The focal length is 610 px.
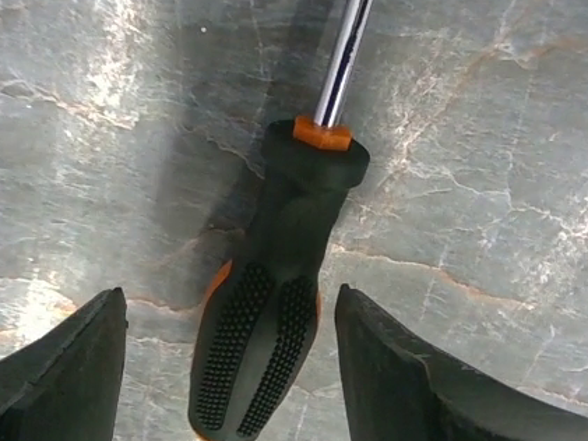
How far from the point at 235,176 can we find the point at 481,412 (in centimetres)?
9.6

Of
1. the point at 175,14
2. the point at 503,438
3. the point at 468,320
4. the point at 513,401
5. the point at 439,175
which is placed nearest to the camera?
the point at 503,438

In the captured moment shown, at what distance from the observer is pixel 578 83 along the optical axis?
14.8 centimetres

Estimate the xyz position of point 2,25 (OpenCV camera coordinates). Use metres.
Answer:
(-0.069, -0.046, 0.137)

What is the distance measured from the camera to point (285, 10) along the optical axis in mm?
137

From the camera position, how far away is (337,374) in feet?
0.635

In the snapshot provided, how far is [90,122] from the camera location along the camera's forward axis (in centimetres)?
14.9

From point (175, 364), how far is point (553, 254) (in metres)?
0.117

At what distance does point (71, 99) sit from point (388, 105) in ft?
0.255

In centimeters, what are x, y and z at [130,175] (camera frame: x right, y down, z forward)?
(-4.3, -1.2, 15.7)

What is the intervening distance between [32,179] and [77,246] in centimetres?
2.3

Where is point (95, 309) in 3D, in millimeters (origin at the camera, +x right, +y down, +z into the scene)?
(-42, 19, 123)

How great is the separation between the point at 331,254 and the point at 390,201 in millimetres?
22

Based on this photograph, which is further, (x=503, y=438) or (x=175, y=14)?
(x=175, y=14)

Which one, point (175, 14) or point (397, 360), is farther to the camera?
point (175, 14)

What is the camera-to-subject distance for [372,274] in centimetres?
17.5

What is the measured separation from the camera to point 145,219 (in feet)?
0.537

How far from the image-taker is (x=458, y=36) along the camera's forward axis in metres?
0.142

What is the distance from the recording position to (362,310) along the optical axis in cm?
12.8

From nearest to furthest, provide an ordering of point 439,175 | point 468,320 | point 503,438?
point 503,438, point 439,175, point 468,320

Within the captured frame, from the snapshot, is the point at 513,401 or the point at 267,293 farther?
the point at 267,293

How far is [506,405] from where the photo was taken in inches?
3.22
